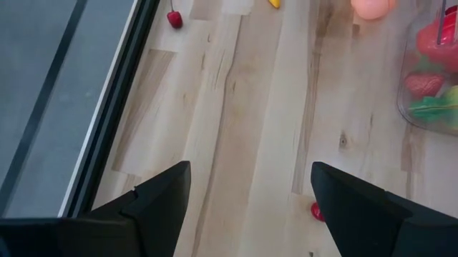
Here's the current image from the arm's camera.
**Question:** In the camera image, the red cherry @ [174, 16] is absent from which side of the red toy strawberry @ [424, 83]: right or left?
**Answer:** right

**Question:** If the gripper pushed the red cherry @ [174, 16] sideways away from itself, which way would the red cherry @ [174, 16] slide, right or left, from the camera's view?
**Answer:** left

